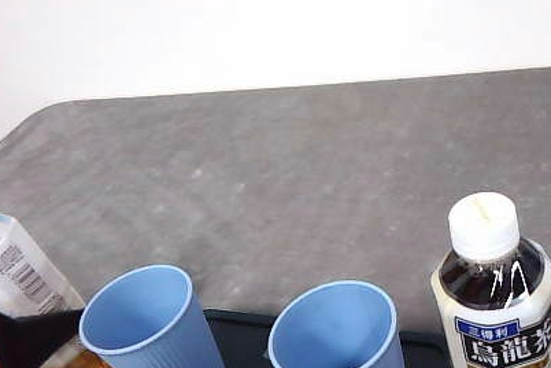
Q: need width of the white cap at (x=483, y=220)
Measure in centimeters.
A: I'd say 3.0cm.
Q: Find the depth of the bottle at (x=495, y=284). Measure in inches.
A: I'd estimate 11.2in.
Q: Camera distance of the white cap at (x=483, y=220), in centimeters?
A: Its depth is about 27.7cm.
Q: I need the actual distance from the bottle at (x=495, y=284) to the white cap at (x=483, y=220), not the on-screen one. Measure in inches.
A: Around 1.2in, point to point.
